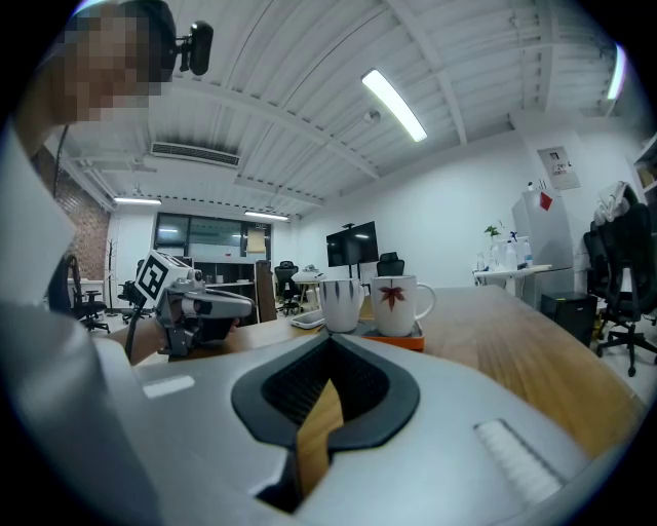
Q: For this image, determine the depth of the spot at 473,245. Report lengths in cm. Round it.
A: 173 centimeters or so.
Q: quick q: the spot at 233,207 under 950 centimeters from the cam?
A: Yes.
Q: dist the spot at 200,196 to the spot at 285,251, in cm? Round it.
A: Looks like 287 centimeters.
